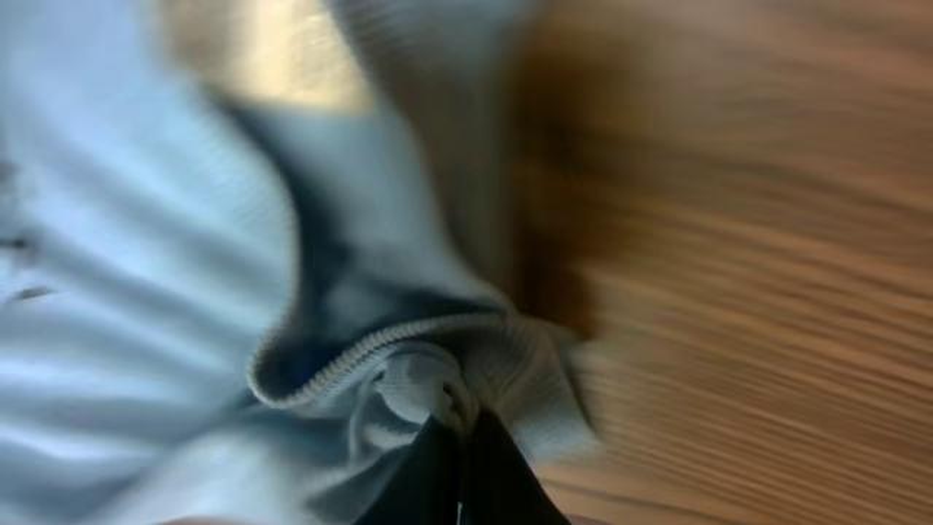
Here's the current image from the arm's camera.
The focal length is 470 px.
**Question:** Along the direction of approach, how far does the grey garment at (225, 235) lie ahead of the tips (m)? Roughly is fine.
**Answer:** Estimated 0.04m.

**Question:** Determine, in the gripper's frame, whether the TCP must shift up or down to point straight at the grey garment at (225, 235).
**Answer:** In the gripper's own frame, pointing straight at the grey garment at (225, 235) requires the gripper to move up.

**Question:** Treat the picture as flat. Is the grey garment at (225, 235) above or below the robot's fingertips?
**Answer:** In the picture, the grey garment at (225, 235) is above the robot's fingertips.

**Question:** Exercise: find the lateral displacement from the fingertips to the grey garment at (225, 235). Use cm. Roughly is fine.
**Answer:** 6cm to the left to line up with the grey garment at (225, 235).

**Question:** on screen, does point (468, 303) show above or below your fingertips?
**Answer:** In the picture, point (468, 303) is above the fingertips.

